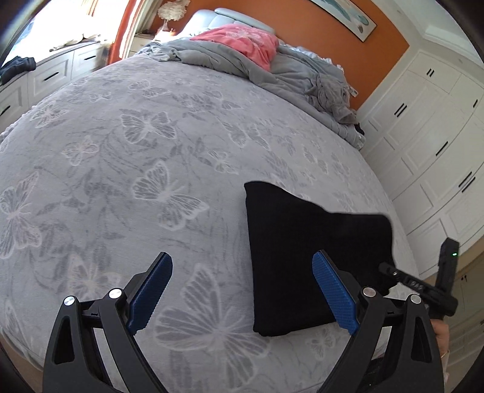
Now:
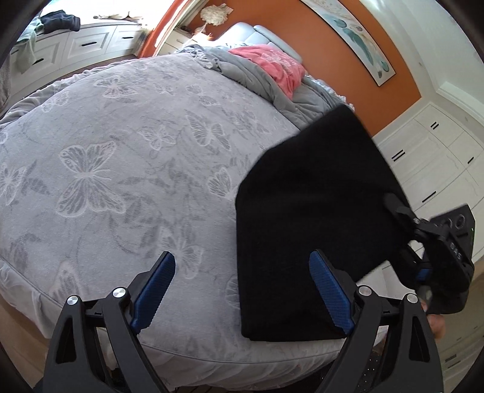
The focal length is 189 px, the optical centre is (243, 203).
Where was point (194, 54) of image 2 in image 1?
[149, 52]
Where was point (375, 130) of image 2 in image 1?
[371, 87]
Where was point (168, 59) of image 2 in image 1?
[117, 65]
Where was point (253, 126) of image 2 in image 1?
[216, 104]
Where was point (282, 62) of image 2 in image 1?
[250, 35]
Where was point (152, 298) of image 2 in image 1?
on the gripper
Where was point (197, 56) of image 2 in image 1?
[152, 52]
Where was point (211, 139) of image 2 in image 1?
[148, 131]
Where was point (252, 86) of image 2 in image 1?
[220, 66]
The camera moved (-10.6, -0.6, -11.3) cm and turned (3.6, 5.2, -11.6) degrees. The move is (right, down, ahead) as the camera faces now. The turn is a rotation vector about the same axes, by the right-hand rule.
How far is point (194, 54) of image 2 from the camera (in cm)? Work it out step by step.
Same point in image 1: (149, 52)
Lens distortion: too large to triangulate
Estimated depth: about 73.4 cm
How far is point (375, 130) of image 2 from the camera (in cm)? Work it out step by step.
Same point in image 1: (371, 87)
Lens distortion: too large to triangulate
Estimated depth: about 201.9 cm
